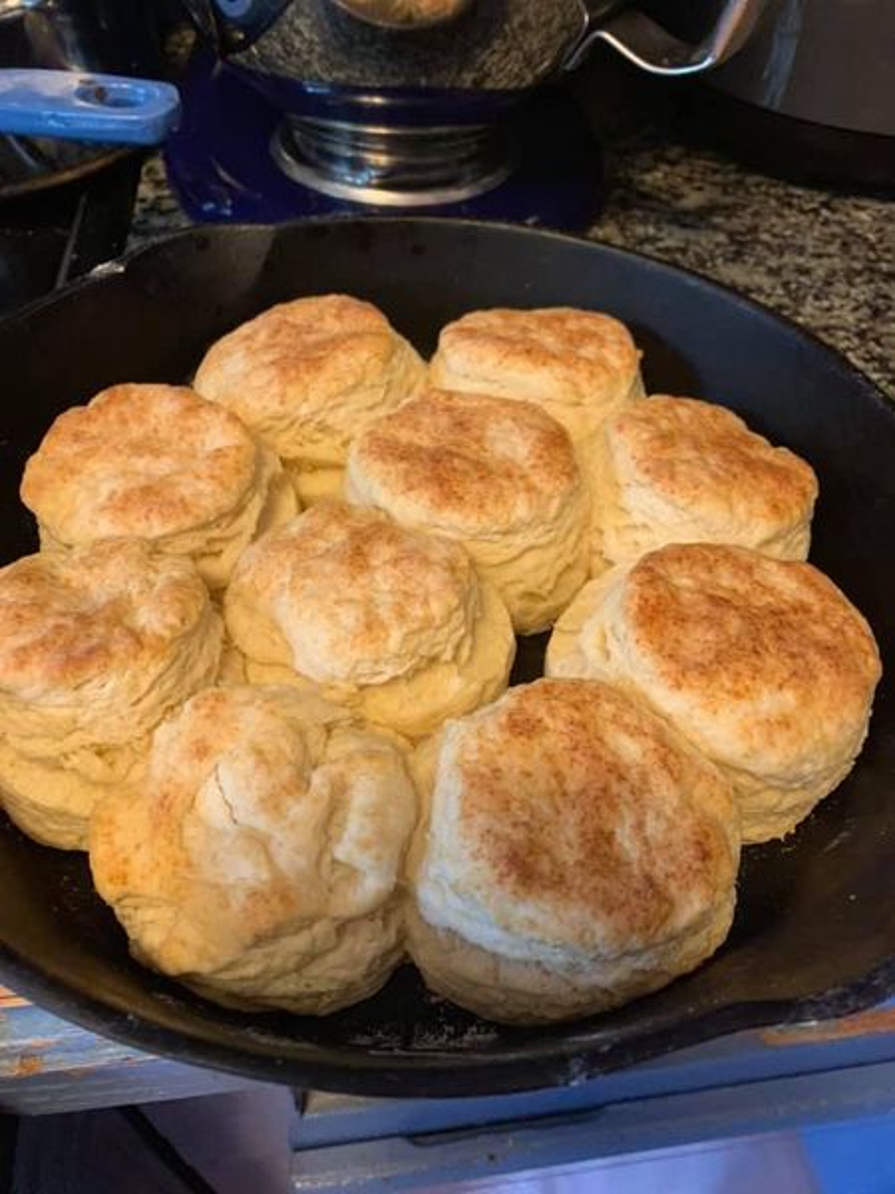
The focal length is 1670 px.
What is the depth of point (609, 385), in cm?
43.4
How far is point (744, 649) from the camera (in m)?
0.376
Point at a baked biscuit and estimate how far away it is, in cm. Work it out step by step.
Pixel: (567, 856)
Edge pixels: (452, 995), (671, 729)
Size in the image = √((671 - 452)² + (995 - 729)²) = 345 px
Actual size ≈ 7.2 cm
Distance = focal length × actual size / size in the image = 1670 × 7.2 / 345 = 34.9 cm
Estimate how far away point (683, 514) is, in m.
0.407
